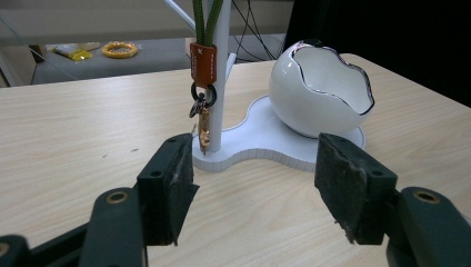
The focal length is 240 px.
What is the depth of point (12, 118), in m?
0.305
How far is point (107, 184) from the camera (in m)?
0.242
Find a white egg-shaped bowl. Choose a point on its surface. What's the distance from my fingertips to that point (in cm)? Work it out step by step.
Where the fingertips would meet: at (257, 147), depth ≈ 11.2 cm
White egg-shaped bowl: at (319, 95), depth ≈ 25.5 cm
Forward = object depth − fingertip depth = 25.5 − 11.2 = 14.3 cm
Right of the fingertips ≈ 8.0 cm
Down from the fingertips ≈ -4.7 cm
Distance = √(forward² + right² + down²) = √(14.3² + 8.0² + (-4.7)²) = 17.0 cm
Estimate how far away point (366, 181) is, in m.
0.069
